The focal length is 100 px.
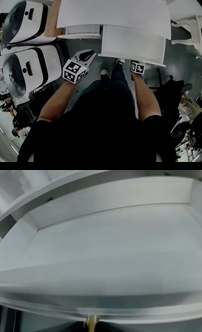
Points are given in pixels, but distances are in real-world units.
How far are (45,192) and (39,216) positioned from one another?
123 millimetres

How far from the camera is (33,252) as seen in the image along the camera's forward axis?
27.4 cm

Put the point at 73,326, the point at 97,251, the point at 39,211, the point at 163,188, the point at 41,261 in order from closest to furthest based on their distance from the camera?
the point at 73,326, the point at 97,251, the point at 41,261, the point at 163,188, the point at 39,211

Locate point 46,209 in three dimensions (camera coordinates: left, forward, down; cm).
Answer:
(17.6, 31.0, -14.3)

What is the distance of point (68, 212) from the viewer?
324 millimetres

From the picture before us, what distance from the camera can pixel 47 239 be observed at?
0.296m

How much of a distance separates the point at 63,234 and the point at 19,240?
0.490 ft

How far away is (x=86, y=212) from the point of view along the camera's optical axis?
0.325m

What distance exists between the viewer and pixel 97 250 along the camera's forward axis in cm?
20.2

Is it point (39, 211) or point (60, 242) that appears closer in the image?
point (60, 242)

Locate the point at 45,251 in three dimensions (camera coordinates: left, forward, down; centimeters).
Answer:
(14.8, 25.4, -0.2)

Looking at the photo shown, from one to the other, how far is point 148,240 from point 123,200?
6.57 inches

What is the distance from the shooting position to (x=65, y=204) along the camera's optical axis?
0.996 ft

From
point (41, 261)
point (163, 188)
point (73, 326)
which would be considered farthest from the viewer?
point (163, 188)

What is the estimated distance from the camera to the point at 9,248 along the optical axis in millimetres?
238

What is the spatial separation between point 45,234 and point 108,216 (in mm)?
212

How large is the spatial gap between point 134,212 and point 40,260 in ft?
0.897

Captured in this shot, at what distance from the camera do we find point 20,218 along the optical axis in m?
0.319

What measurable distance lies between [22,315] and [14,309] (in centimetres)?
10.8

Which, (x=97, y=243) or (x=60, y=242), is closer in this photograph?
(x=97, y=243)

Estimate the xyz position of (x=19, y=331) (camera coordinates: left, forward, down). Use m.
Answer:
(0.821, 0.641, 0.777)

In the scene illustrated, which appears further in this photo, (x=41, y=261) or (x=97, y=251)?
(x=41, y=261)

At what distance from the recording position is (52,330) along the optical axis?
0.062m
